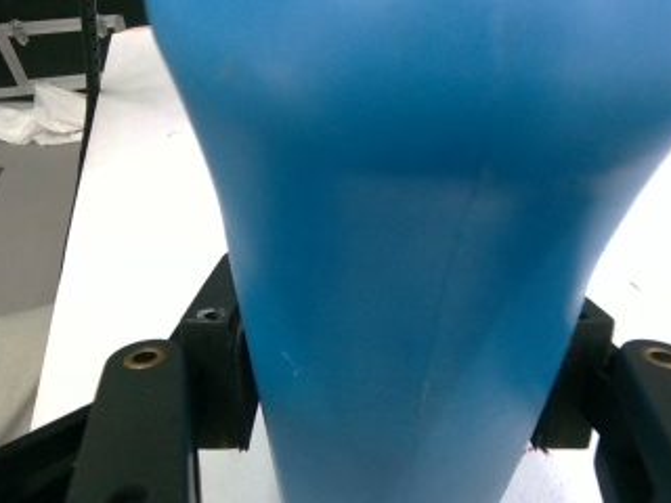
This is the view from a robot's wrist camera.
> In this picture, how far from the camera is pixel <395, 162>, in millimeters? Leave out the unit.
39
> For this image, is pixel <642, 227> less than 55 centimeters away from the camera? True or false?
True.
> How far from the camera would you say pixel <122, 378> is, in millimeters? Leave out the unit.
64
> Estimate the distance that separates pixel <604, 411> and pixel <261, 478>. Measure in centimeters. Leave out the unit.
12.4
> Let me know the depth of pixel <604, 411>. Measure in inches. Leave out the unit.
2.9
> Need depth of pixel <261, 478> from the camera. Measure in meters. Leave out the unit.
0.160
